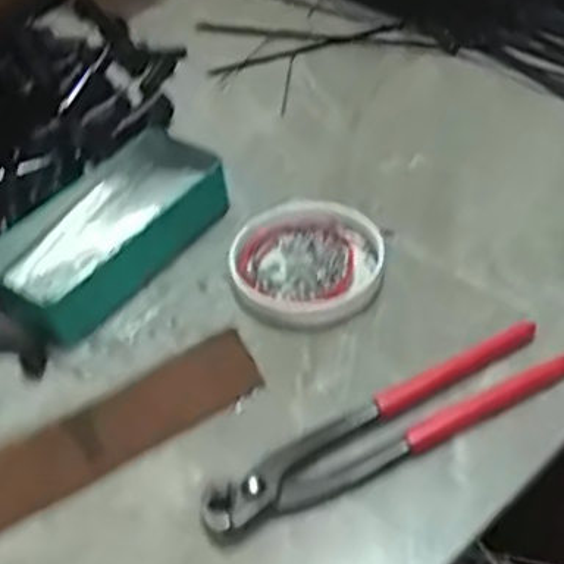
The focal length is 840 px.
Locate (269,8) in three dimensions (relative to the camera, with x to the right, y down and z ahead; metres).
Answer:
(-0.011, -0.247, 0.776)

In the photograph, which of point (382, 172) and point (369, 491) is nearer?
point (369, 491)

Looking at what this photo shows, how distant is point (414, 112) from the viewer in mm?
622

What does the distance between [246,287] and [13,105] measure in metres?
0.26

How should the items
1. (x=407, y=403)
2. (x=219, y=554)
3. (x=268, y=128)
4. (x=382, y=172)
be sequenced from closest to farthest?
(x=219, y=554) → (x=407, y=403) → (x=382, y=172) → (x=268, y=128)

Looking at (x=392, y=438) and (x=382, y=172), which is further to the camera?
(x=382, y=172)

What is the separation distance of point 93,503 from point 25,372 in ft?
0.32

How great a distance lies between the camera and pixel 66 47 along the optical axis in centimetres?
70.7

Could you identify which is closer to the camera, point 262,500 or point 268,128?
point 262,500

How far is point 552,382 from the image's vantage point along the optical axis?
43.0cm

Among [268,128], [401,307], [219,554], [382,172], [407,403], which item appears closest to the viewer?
[219,554]

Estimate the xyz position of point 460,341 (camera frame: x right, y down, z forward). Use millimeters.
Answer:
(97, 32, 449)

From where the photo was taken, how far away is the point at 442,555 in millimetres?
369

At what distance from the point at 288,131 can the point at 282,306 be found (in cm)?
19.9

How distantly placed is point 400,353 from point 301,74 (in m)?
0.30

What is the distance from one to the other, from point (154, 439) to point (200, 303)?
0.333ft

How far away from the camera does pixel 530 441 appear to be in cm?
40.9

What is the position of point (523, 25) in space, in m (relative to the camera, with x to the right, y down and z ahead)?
(0.197, -0.208, 0.686)

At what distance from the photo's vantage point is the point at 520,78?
652mm

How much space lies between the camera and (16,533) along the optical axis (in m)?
0.39

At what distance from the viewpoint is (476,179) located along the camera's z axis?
554 millimetres

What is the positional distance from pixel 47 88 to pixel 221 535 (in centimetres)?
40.7

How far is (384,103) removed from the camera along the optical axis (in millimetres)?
632
